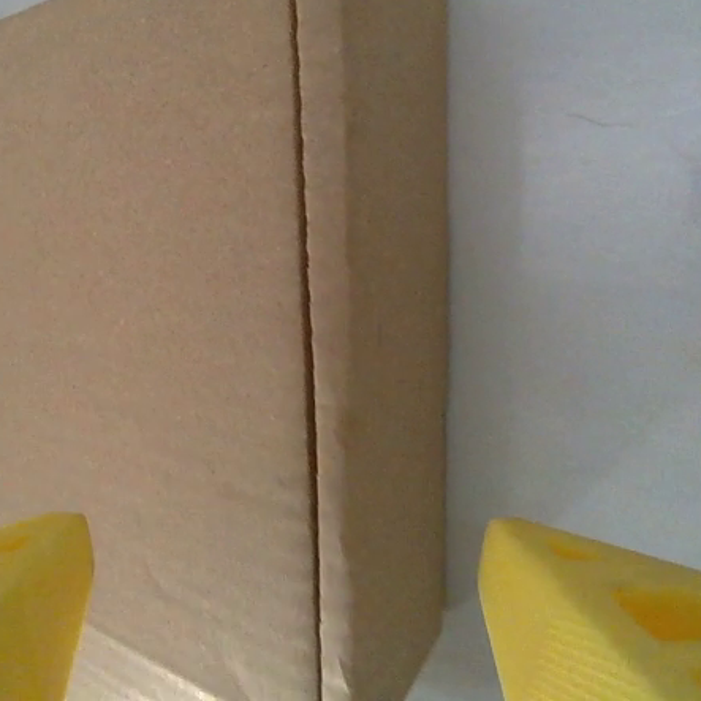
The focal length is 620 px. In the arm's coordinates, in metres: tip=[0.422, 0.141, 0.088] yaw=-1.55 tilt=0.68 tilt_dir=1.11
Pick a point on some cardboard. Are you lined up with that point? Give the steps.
Cardboard: pixel (121, 238)
Where the gripper would land, going straight down: (372, 481)
Offset right in the image ≈ -0.058 m
Offset up in the image ≈ 0.043 m
Image right, in the arm's axes = (cos(yaw), sin(yaw)) = (cos(-1.55), sin(-1.55)) = (0.021, -1.000)
Image up, in the arm's axes = (-sin(yaw), cos(yaw)) = (1.000, 0.021)
Move = offset right × image right + offset up × image up = -0.058 × (0.021, -1.000) + 0.043 × (1.000, 0.021) = (0.042, 0.059) m
Target = tip + move = (0.422, 0.141) + (0.042, 0.059) = (0.464, 0.200) m
Distance to move = √(0.042² + 0.059²) = 0.072 m
Lined up (within 0.02 m)? 0.072 ≥ 0.02, so no
